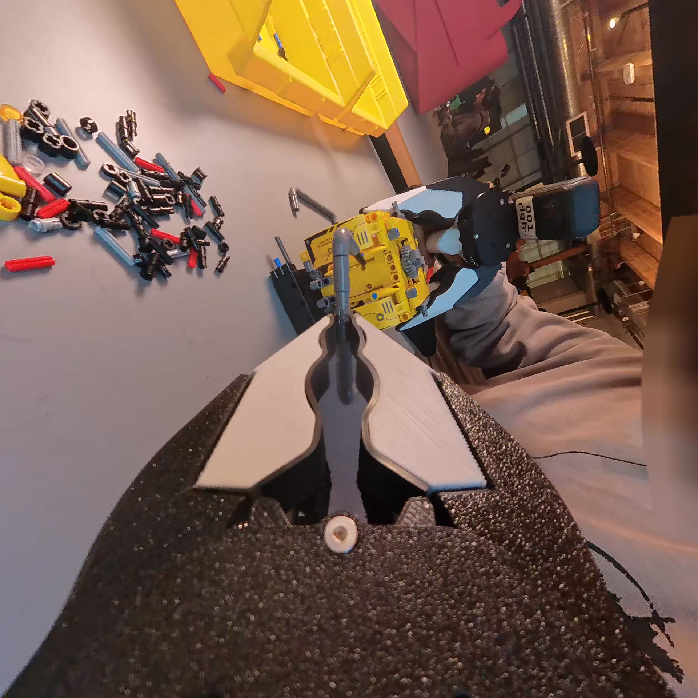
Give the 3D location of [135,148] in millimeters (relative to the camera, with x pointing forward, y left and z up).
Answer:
(183, 134, 125)

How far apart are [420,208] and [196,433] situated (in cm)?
26.6

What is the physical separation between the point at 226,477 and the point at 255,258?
22.4 centimetres

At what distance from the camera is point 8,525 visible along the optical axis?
10.9cm

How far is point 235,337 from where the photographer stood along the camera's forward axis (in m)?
0.215

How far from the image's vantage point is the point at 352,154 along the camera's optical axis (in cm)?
52.7

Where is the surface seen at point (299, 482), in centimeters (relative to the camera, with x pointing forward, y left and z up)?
(6.9, 1.2, -3.1)

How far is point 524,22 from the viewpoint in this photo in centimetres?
457.0

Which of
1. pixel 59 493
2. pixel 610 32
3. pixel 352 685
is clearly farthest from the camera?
pixel 610 32

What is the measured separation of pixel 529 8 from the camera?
4.472 m

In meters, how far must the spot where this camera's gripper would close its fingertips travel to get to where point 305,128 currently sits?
0.390

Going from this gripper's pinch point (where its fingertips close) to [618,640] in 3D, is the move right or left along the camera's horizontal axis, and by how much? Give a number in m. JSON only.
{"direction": "right", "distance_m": 0.040}

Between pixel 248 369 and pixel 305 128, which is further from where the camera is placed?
pixel 305 128

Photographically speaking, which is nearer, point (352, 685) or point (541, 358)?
point (352, 685)

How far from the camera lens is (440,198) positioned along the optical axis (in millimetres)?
273

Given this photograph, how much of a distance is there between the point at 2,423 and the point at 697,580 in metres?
0.426

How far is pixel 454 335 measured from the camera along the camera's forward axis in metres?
0.581

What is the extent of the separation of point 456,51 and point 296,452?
1.159m

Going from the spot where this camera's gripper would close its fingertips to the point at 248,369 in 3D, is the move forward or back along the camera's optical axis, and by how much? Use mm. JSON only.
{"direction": "forward", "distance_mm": 64}

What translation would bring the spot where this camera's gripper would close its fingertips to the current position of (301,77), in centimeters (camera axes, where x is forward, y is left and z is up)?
(15.7, 5.0, 27.2)

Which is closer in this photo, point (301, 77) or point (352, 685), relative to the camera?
point (352, 685)

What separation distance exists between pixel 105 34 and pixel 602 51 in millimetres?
7393

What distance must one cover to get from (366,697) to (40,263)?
191mm

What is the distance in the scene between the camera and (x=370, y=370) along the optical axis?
10.0cm

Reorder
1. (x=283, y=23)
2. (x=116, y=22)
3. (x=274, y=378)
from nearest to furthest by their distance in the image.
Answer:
(x=274, y=378) → (x=116, y=22) → (x=283, y=23)

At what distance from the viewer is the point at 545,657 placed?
40 mm

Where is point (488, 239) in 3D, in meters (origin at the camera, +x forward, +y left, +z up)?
(0.296, -0.141, 0.111)
